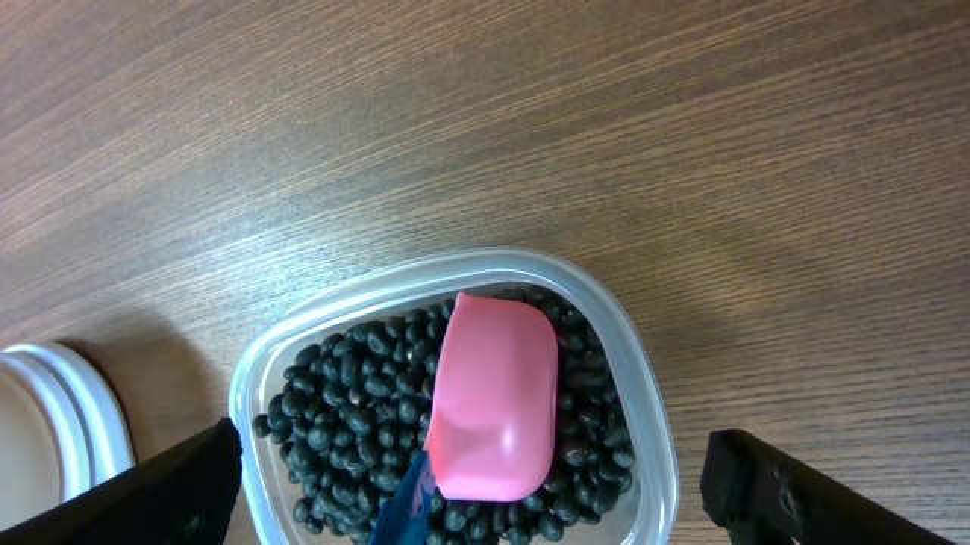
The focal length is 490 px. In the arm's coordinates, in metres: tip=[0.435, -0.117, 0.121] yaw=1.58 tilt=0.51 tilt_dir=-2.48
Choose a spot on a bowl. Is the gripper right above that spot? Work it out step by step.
Bowl: pixel (482, 271)
Going straight down, the gripper lands at: (553, 365)
Error right in the image ≈ -0.020 m
Error up in the image ≈ 0.032 m
Image right, in the arm's axes = (cos(yaw), sin(yaw)) = (cos(1.58), sin(1.58)) = (-0.009, 1.000)
Image up, in the arm's axes = (-sin(yaw), cos(yaw)) = (-1.000, -0.009)
Move = error right × image right + error up × image up = -0.020 × (-0.009, 1.000) + 0.032 × (-1.000, -0.009) = (-0.032, -0.020) m
New position = tip + move = (0.435, -0.117) + (-0.032, -0.020) = (0.403, -0.137) m
Length of the move = √((-0.032)² + (-0.020)²) = 0.038 m
Lined up (within 0.02 m)? 0.038 ≥ 0.02, so no
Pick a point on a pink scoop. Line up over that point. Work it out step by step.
Pink scoop: pixel (490, 441)
Going straight down, the gripper lands at: (553, 365)
Error right in the image ≈ -0.016 m
Error up in the image ≈ -0.022 m
Image right, in the arm's axes = (cos(yaw), sin(yaw)) = (cos(1.58), sin(1.58)) = (-0.009, 1.000)
Image up, in the arm's axes = (-sin(yaw), cos(yaw)) = (-1.000, -0.009)
Move = error right × image right + error up × image up = -0.016 × (-0.009, 1.000) + (-0.022) × (-1.000, -0.009) = (0.022, -0.016) m
New position = tip + move = (0.435, -0.117) + (0.022, -0.016) = (0.457, -0.133) m
Length of the move = √(0.022² + (-0.016)²) = 0.027 m
Already lined up (within 0.02 m)? 0.027 ≥ 0.02, so no
